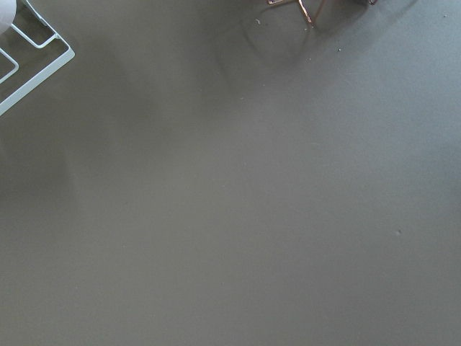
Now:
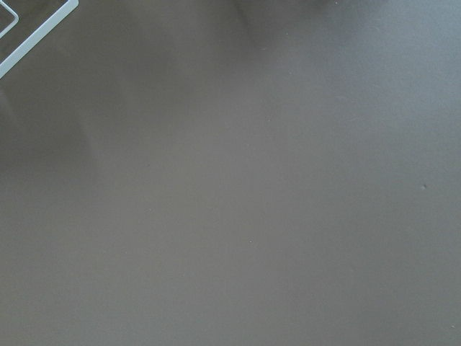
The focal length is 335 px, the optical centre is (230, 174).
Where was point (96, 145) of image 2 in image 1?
[78, 182]
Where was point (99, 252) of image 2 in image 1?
[71, 288]
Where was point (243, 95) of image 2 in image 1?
[221, 139]
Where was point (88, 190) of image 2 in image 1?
[66, 225]
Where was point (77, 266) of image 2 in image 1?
[48, 301]
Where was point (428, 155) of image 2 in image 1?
[402, 201]
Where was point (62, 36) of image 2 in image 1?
[57, 83]
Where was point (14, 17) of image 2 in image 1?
[14, 65]
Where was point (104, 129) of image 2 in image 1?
[87, 167]
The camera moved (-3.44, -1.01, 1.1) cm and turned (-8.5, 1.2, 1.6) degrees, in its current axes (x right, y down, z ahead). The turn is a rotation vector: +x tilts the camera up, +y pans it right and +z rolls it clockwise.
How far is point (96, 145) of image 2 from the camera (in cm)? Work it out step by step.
Match in image 1: (78, 182)
Lens distortion: small
Without the rotation = (78, 182) rotated by (8.5, -1.2, -1.6) degrees = (68, 136)
Parallax in x = 68 - 96 = -28 px
Pixels from centre = 68 - 230 = -162 px
Depth = (focal length * move right - pixels from centre * move ahead) / parallax = (335 * (-3.44) - (-162) * 1.1) / (-28) = (-1152.4 - (-178.2)) / (-28) = -974.2 / (-28) = 34.8 cm
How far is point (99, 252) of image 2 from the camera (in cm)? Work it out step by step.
Match in image 1: (71, 288)
Lens distortion: small
Without the rotation = (71, 288) rotated by (8.5, -1.2, -1.6) degrees = (71, 240)
Parallax in x = 71 - 99 = -28 px
Pixels from centre = 71 - 230 = -159 px
Depth = (focal length * move right - pixels from centre * move ahead) / parallax = (335 * (-3.44) - (-159) * 1.1) / (-28) = (-1152.4 - (-174.9)) / (-28) = -977.5 / (-28) = 34.9 cm
